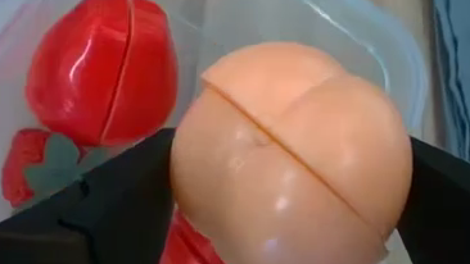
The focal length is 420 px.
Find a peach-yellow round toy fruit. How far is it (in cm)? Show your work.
Location: (293, 149)
Endpoints: (179, 125), (400, 210)
Size in pixels = √((400 - 179)² + (210 - 125)²) = 237 px
True size ≈ 4.8 cm
Depth = focal length × true size / size in pixels = 420 × 4.8 / 237 = 8.5 cm
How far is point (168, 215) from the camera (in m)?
0.097
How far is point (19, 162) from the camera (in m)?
0.149
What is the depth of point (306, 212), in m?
0.076
